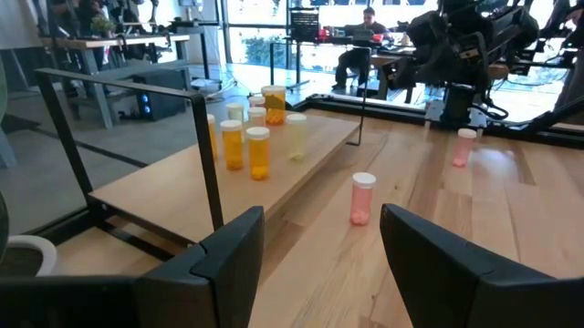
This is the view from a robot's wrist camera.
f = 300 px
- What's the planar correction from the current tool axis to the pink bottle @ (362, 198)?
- right by 6.7 centimeters, then down by 9.4 centimeters
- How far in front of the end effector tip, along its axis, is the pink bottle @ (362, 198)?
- 21.1 centimeters
